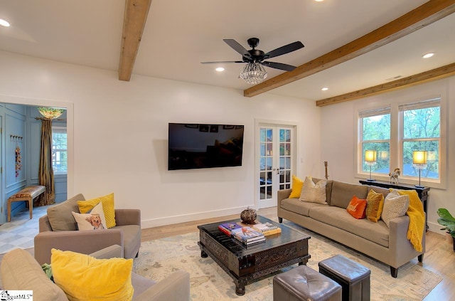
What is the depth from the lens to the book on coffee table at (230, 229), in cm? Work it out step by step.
Edges: (217, 227), (241, 227)
True size across the view ≈ 30.8 cm
Size in the image = 241 - 217 = 24 px
Focal length ≈ 220 px
Depth = focal length · true size / size in the image = 220 · 30.8 / 24 = 282.3 cm
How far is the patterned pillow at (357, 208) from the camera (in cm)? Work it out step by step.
Edges: (356, 196), (356, 219)
True size across the view ≈ 32.4 cm
Size in the image = 219 - 196 = 23 px
Depth = focal length · true size / size in the image = 220 · 32.4 / 23 = 309.9 cm
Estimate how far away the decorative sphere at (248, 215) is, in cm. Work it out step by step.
Edges: (239, 215), (257, 215)
True size across the view ≈ 23.4 cm
Size in the image = 257 - 239 = 18 px
Depth = focal length · true size / size in the image = 220 · 23.4 / 18 = 286.0 cm
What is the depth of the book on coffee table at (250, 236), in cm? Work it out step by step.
Edges: (233, 229), (260, 242)
True size across the view ≈ 34.4 cm
Size in the image = √((260 - 233)² + (242 - 229)²) = 30 px
Depth = focal length · true size / size in the image = 220 · 34.4 / 30 = 252.3 cm
